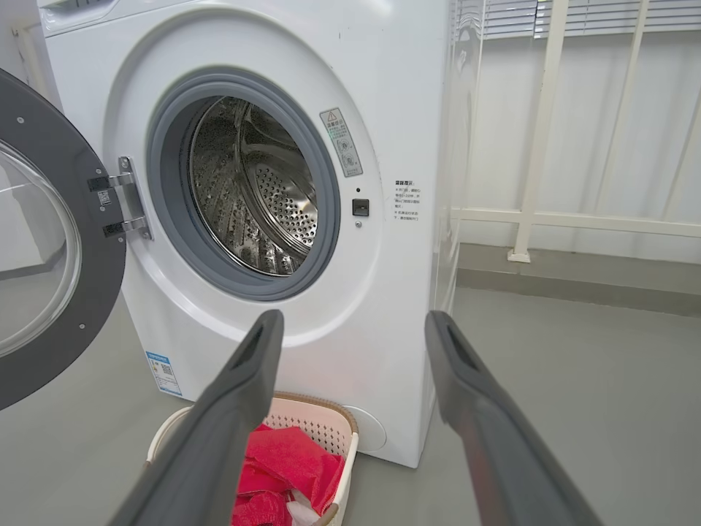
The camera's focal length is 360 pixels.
How much distance separates the camera from the point at [439, 150]? Answer in mm.
Answer:
381
Tell me the distance between the point at [439, 150] and the point at [378, 297]. Answer in mm.
Answer:
195
How much farther into the scene does the point at [613, 207] lie than the point at [577, 21]? Answer in mm.
Answer:
163
